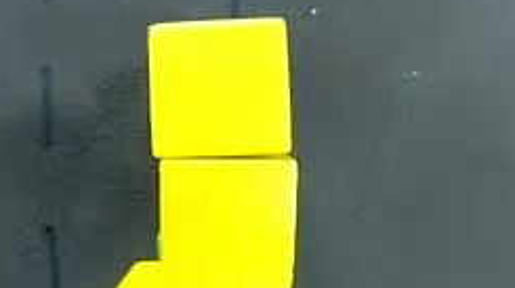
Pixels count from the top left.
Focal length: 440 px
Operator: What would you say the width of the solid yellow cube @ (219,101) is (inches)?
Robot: about 1.2 in
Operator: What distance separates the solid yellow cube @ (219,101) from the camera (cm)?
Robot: about 9.5 cm
